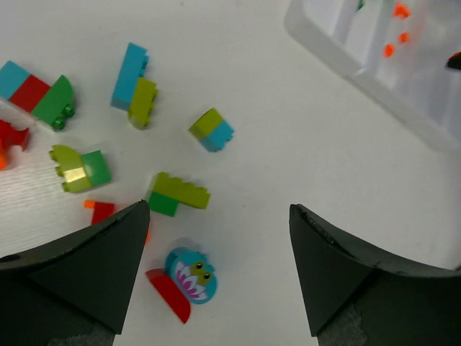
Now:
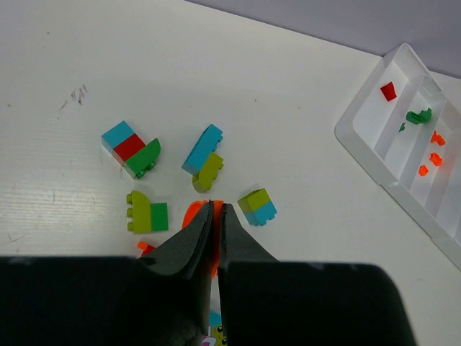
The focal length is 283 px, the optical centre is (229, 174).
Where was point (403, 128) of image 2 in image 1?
[361, 5]
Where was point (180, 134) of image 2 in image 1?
[97, 65]
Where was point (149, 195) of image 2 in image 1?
[78, 146]
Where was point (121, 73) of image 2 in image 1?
out of view
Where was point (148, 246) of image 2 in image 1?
[97, 204]
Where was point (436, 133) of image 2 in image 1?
[397, 5]
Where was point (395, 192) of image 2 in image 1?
[362, 81]
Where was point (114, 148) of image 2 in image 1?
[10, 99]
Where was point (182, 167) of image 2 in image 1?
[112, 105]
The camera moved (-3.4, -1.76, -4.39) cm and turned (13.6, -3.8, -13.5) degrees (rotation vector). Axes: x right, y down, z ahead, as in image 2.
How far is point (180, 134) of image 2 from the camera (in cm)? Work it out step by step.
In image 1: (97, 65)
Lens distortion: small
Without the rotation = (97, 65) rotated by (-13.6, 3.8, 13.5) degrees = (146, 115)
Shift in x = 146 - 180 = -34 px
Pixels from centre = 146 - 229 = -83 px
Depth = (focal length * move right - pixels from centre * move ahead) / shift = (283 * (-3.4) - (-83) * (-4.39)) / (-34) = (-962.2 - 364.37) / (-34) = -1326.57 / (-34) = 39.0 cm
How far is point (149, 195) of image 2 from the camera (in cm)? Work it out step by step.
In image 1: (78, 146)
Lens distortion: small
Without the rotation = (78, 146) rotated by (-13.6, 3.8, 13.5) degrees = (105, 182)
Shift in x = 105 - 149 = -44 px
Pixels from centre = 105 - 229 = -124 px
Depth = (focal length * move right - pixels from centre * move ahead) / shift = (283 * (-3.4) - (-124) * (-4.39)) / (-44) = (-962.2 - 544.36) / (-44) = -1506.56 / (-44) = 34.2 cm
